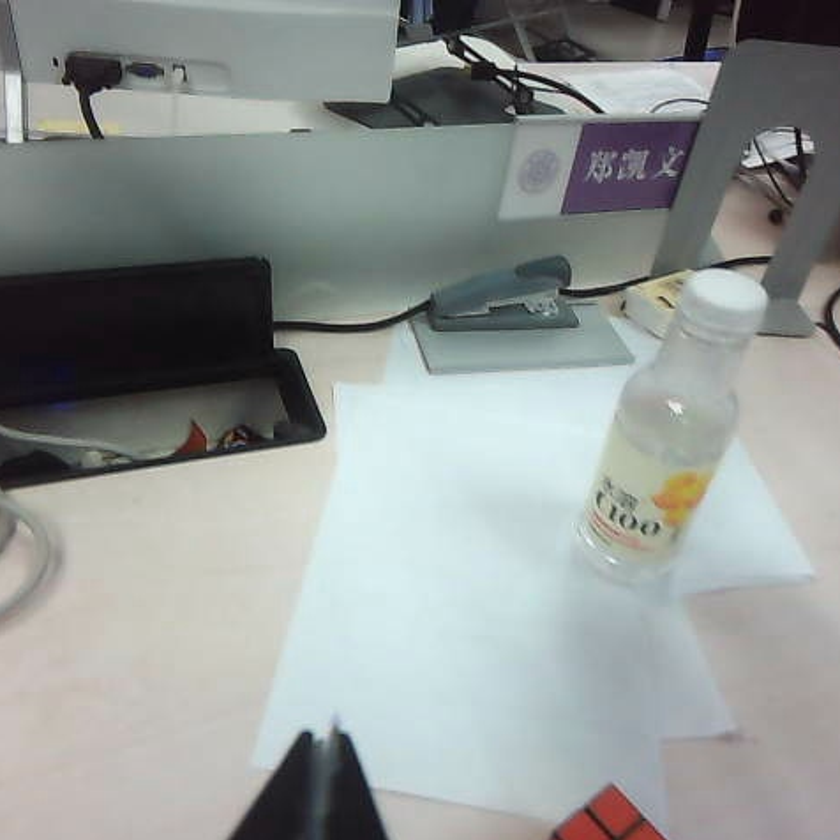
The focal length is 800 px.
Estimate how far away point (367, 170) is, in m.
0.626
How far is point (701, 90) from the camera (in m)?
1.221
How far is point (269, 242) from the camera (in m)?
0.644
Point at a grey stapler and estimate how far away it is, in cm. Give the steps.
Location: (517, 299)
Edge pixels: (433, 297), (559, 292)
Apparent size = √((559 − 433)² + (297 − 292)²) = 126 px
Actual size ≈ 11.1 cm
Distance = focal length × actual size ÷ apparent size = 800 × 11.1 ÷ 126 = 70.5 cm
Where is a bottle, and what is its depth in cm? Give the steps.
Location: (675, 419)
Edge pixels: (619, 407), (728, 443)
Apparent size = √((728 − 619)² + (443 − 407)²) = 115 px
Actual size ≈ 6.0 cm
Distance = focal length × actual size ÷ apparent size = 800 × 6.0 ÷ 115 = 41.7 cm
